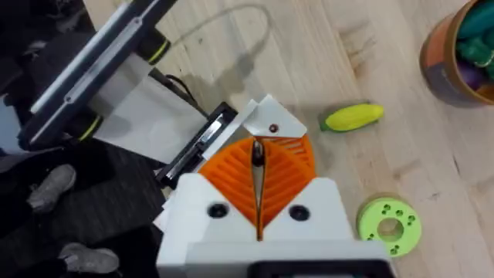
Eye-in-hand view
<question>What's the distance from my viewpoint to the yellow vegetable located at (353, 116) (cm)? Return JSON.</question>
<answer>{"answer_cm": 40.5}</answer>
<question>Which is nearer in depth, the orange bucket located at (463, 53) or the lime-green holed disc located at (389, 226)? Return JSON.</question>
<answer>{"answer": "orange bucket"}</answer>
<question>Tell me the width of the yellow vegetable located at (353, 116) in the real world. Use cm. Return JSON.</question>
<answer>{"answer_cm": 3.5}</answer>
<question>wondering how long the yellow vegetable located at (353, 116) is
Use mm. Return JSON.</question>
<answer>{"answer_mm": 91}</answer>
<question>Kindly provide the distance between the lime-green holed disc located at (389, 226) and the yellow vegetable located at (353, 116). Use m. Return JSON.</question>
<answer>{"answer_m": 0.186}</answer>
